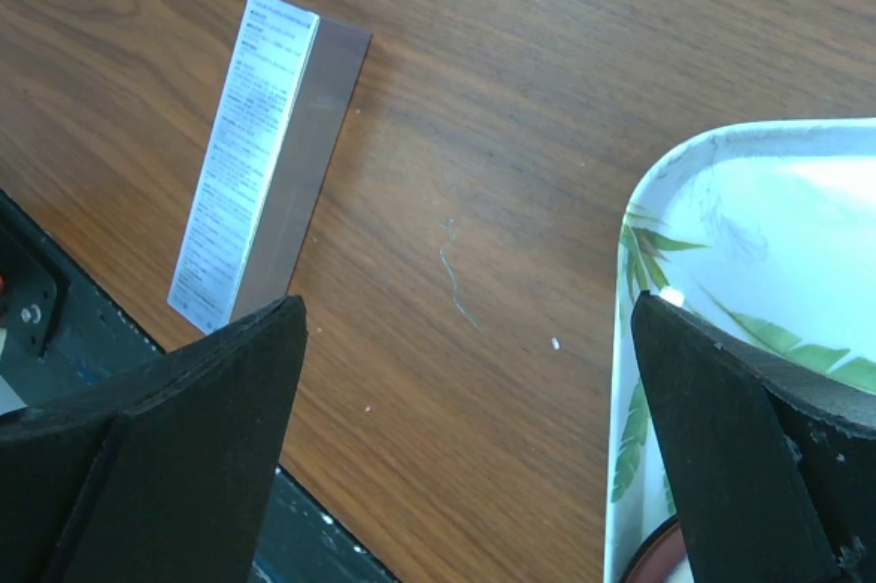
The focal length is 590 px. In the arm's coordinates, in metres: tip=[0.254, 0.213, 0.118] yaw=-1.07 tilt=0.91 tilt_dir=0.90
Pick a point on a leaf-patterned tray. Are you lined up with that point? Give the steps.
Leaf-patterned tray: pixel (787, 231)
Going straight down, the gripper lands at: (584, 264)
Error right in the image ≈ 0.075 m
Error up in the image ≈ 0.016 m
Image right, in the arm's axes = (cos(yaw), sin(yaw)) = (cos(-1.07), sin(-1.07)) = (0.480, -0.877)
Image up, in the arm's axes = (-sin(yaw), cos(yaw)) = (0.877, 0.480)
Move = error right × image right + error up × image up = 0.075 × (0.480, -0.877) + 0.016 × (0.877, 0.480) = (0.050, -0.058) m
New position = tip + move = (0.254, 0.213) + (0.050, -0.058) = (0.304, 0.155) m
Distance to move = √(0.050² + (-0.058)²) = 0.077 m
Lined up (within 0.02 m)? 0.077 ≥ 0.02, so no
